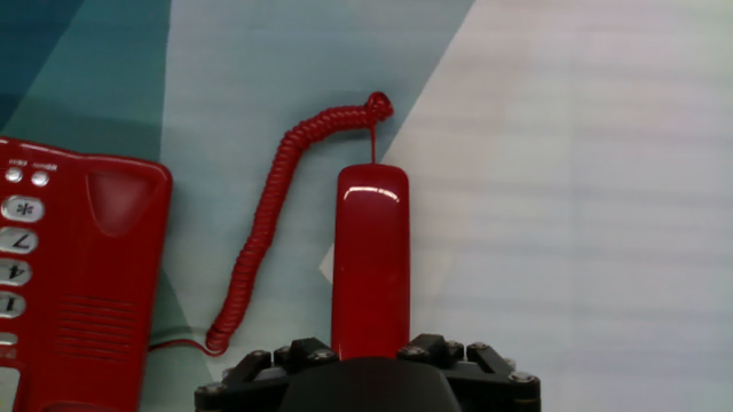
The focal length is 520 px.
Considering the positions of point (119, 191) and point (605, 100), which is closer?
point (119, 191)

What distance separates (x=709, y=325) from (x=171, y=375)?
0.372 m

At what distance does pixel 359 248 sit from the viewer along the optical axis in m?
0.313

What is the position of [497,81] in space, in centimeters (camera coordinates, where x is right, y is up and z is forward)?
(8.2, 8.5, 33.4)

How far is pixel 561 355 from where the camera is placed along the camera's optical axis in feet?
1.178

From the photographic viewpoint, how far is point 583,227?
1.143 feet

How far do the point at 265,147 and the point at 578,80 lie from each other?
207 millimetres

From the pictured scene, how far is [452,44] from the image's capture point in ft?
1.084

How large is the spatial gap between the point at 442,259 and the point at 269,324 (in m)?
0.125

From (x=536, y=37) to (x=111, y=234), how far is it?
0.288 metres

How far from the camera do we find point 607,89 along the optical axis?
0.337 meters

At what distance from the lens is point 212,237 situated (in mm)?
340

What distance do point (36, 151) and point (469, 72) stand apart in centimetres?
26.7

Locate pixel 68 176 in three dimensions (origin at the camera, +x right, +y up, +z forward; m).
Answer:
(-0.178, 0.021, 0.306)

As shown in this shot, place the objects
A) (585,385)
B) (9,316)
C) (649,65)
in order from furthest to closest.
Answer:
1. (585,385)
2. (649,65)
3. (9,316)

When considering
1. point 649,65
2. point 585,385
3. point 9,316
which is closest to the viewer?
point 9,316

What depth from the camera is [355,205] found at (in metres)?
0.313

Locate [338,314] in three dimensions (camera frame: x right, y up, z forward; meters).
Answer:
(-0.020, -0.062, 0.315)

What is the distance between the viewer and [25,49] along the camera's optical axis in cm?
32.2

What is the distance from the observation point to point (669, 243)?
352 mm

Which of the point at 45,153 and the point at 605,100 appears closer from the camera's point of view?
the point at 45,153

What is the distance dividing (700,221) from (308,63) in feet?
0.924

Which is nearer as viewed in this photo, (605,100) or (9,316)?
(9,316)
